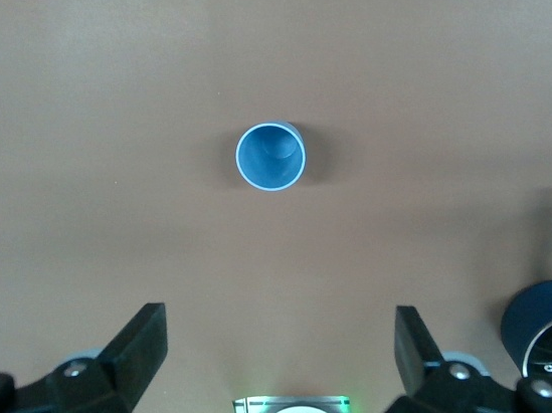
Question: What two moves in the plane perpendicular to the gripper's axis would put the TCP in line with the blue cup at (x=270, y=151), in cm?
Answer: 4.0 left, 4.6 up

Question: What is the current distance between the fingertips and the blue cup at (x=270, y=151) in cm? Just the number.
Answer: 39.1

